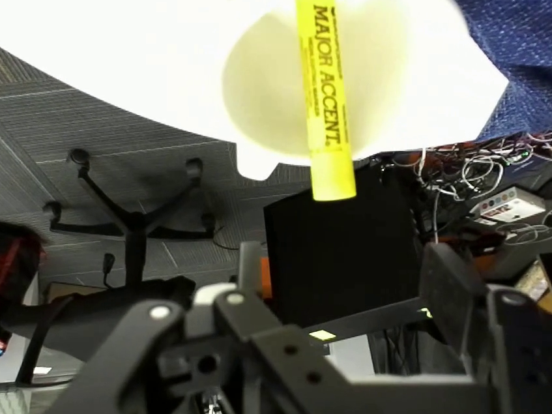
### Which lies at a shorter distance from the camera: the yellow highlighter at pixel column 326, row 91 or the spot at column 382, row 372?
yellow highlighter at pixel column 326, row 91

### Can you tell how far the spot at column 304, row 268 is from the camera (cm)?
168.8

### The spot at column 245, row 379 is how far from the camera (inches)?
4.0

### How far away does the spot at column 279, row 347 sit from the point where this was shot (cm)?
9.5

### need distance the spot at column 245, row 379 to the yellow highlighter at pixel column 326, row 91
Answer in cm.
12.0

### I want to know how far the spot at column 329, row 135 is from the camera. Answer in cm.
18.9

